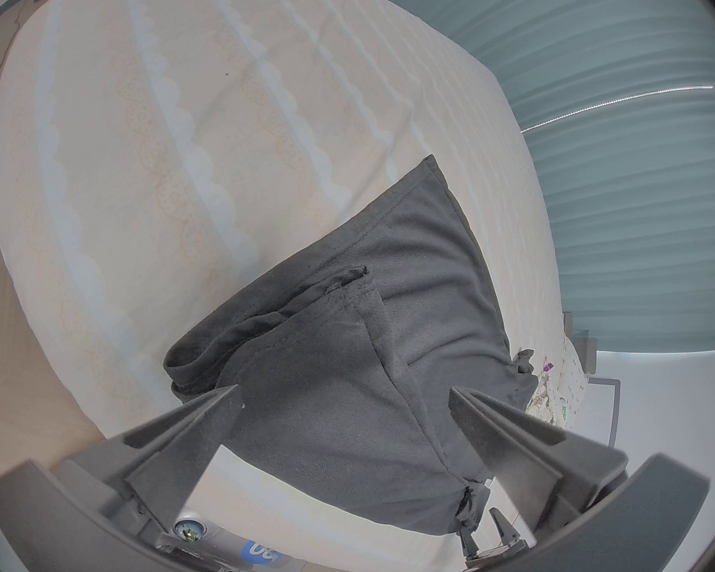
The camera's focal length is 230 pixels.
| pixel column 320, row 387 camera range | 13.6 cm. |
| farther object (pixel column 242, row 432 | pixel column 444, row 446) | Pixel column 444, row 446. |
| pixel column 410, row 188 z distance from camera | 20.7 cm. |
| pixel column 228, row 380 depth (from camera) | 10.4 cm. |
